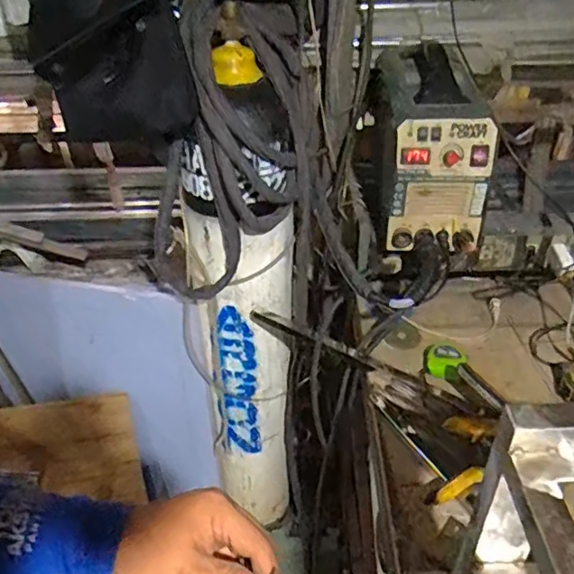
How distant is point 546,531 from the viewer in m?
0.368

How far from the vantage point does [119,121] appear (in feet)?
3.405

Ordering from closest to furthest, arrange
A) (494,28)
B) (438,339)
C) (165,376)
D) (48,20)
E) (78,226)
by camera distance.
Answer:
(48,20)
(438,339)
(494,28)
(165,376)
(78,226)

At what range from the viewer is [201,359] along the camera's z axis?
1.262m

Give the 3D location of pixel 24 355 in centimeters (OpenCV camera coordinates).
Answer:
(-66.8, 17.4, 144.5)

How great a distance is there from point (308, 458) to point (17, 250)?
100.7cm

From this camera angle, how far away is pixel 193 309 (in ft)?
3.946

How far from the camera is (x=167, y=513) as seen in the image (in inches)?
16.78

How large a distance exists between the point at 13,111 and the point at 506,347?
2020mm

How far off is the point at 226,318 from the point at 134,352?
1.048 feet

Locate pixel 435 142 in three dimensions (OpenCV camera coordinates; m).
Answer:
(0.226, -0.221, 0.864)

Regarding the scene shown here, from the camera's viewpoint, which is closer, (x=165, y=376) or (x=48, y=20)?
(x=48, y=20)

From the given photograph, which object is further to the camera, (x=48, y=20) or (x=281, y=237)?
(x=281, y=237)

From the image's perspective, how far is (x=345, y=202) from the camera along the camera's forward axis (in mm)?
1151

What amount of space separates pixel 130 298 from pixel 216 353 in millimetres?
223

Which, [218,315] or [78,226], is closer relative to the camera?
[218,315]

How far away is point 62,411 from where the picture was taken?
1.356 m

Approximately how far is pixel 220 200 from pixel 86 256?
71.8cm

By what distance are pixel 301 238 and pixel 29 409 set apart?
0.772 meters

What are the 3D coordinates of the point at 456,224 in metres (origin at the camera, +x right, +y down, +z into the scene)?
(0.276, -0.102, 0.924)

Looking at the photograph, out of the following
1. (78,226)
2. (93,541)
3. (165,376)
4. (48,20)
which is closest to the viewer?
(93,541)

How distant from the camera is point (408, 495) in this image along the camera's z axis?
80.7 centimetres

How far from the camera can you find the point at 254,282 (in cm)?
111.3
